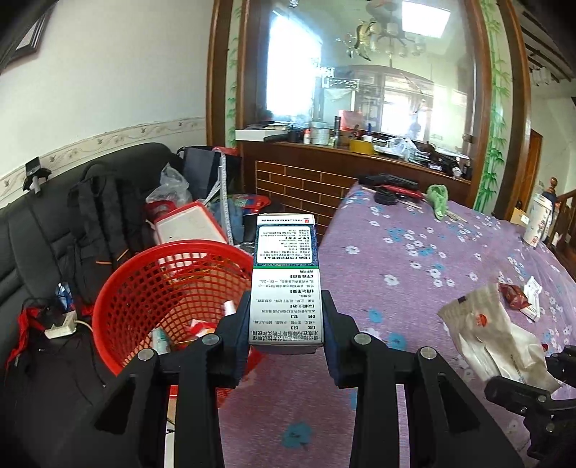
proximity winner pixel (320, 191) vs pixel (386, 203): Pixel (386, 203)
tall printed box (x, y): (286, 281)
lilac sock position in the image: Not visible
